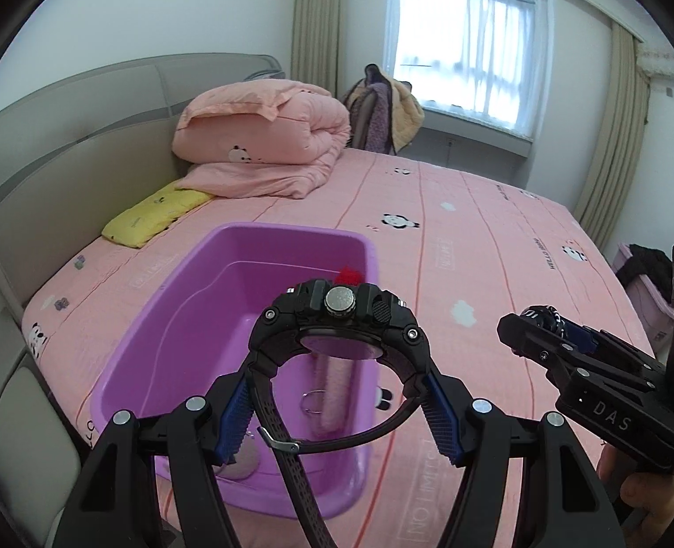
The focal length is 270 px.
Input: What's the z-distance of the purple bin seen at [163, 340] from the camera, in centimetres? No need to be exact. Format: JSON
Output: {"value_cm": 27}
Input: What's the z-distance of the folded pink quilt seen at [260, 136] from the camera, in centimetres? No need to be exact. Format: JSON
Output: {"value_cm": 83}
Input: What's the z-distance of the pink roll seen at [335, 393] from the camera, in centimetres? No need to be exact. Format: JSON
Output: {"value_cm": 26}
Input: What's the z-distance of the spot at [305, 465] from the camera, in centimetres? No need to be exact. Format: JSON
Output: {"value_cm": 29}
